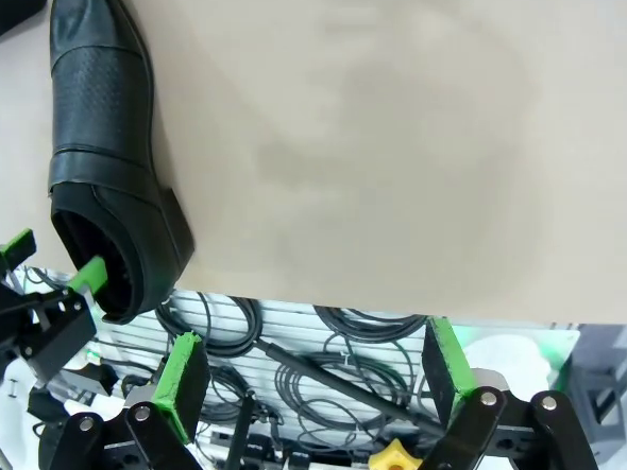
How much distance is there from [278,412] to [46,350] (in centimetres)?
58.9

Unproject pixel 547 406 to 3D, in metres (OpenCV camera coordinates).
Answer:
(0.063, 0.045, 0.082)

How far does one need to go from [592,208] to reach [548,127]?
77 millimetres

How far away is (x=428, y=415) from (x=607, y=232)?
1.604 feet

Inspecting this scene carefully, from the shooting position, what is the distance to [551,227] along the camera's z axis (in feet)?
0.840

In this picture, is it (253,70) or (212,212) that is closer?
(253,70)

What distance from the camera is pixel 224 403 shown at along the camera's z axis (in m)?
0.726

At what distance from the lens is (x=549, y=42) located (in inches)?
7.50

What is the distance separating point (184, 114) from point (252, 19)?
0.088 m

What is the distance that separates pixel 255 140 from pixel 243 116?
0.065 ft

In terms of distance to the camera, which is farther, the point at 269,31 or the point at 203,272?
the point at 203,272

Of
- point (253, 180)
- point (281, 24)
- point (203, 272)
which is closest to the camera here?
point (281, 24)

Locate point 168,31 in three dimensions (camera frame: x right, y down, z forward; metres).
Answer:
(-0.102, -0.146, 0.234)

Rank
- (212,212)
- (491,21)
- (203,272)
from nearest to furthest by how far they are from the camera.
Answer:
(491,21)
(212,212)
(203,272)

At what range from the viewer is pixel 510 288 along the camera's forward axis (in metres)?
0.291

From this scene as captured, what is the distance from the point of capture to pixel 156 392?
0.099m

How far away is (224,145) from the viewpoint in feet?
0.906

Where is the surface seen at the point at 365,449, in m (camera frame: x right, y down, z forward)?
(0.108, 0.442, 0.707)

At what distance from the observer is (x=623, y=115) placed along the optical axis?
0.649 feet

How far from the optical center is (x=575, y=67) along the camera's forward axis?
0.635ft

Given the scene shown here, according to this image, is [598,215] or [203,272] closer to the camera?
[598,215]

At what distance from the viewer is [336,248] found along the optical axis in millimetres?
305

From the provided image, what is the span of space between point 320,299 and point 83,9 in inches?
11.91
